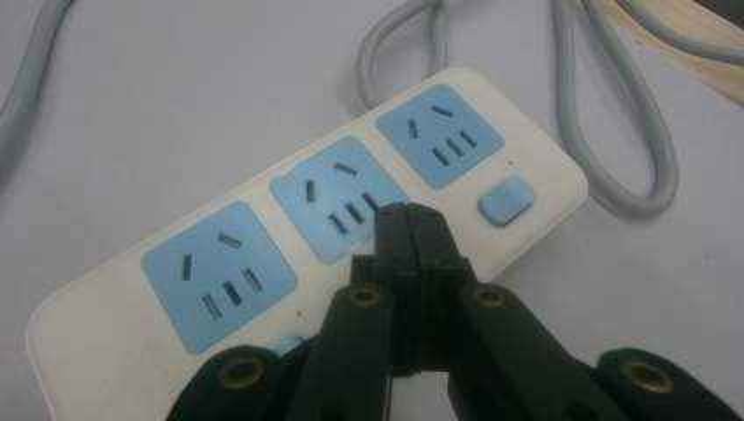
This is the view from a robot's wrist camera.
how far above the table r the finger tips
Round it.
3 centimetres

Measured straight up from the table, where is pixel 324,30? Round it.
0 centimetres

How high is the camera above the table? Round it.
14 centimetres

